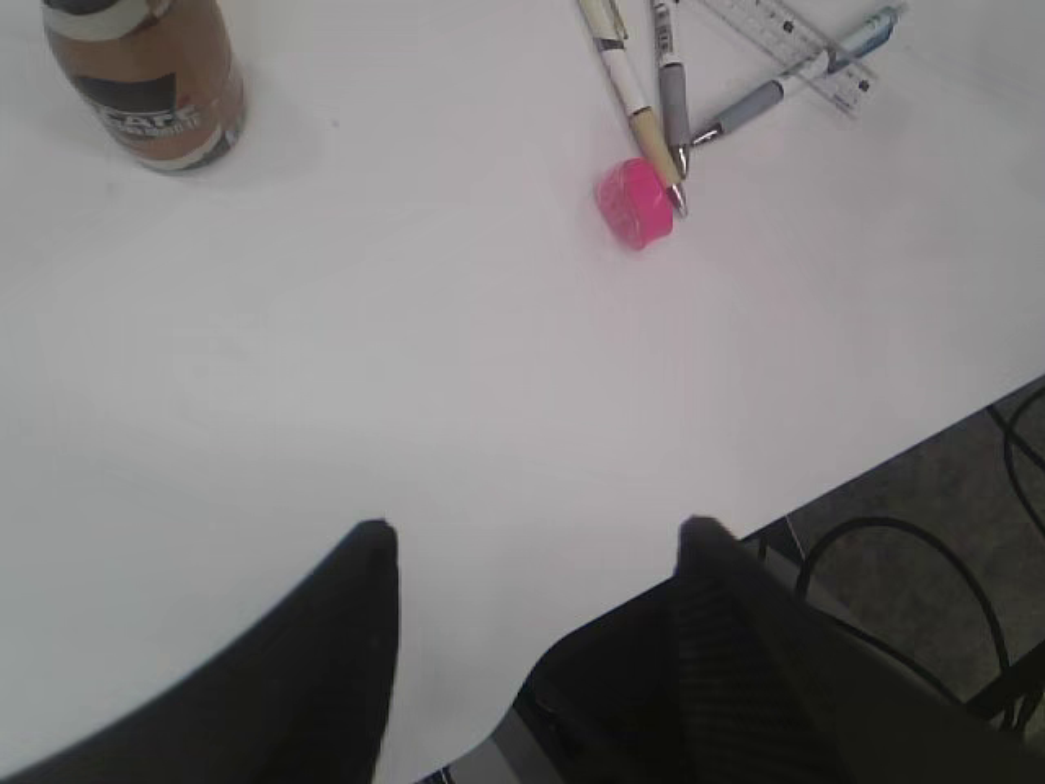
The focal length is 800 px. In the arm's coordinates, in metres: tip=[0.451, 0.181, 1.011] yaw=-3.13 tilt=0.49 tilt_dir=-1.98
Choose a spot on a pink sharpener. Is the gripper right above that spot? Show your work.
Pink sharpener: at (629, 195)
Going straight down, the gripper lands at: (416, 476)
Offset right in the image ≈ 0.090 m
Offset up in the image ≈ 0.126 m
Image right, in the arm's axes = (cos(yaw), sin(yaw)) = (cos(-3.13), sin(-3.13)) = (-1.000, -0.012)
Image up, in the arm's axes = (-sin(yaw), cos(yaw)) = (0.012, -1.000)
Move = offset right * image right + offset up * image up = 0.090 * (-1.000, -0.012) + 0.126 * (0.012, -1.000) = (-0.088, -0.127) m
Goal = tip + move = (0.451, 0.181) + (-0.088, -0.127) = (0.363, 0.054) m
Length of the move = sqrt((-0.088)^2 + (-0.127)^2) = 0.155 m
Lined up (within 0.02 m)? 0.155 >= 0.02, so no
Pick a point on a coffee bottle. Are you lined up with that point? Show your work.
Coffee bottle: at (151, 64)
Going straight down, the gripper lands at: (416, 476)
Offset right in the image ≈ -0.094 m
Offset up in the image ≈ 0.138 m
Image right, in the arm's axes = (cos(yaw), sin(yaw)) = (cos(-3.13), sin(-3.13)) = (-1.000, -0.012)
Image up, in the arm's axes = (-sin(yaw), cos(yaw)) = (0.012, -1.000)
Move = offset right * image right + offset up * image up = -0.094 * (-1.000, -0.012) + 0.138 * (0.012, -1.000) = (0.096, -0.137) m
Goal = tip + move = (0.451, 0.181) + (0.096, -0.137) = (0.547, 0.044) m
Length of the move = sqrt(0.096^2 + (-0.137)^2) = 0.167 m
Lined up (within 0.02 m)? 0.167 >= 0.02, so no
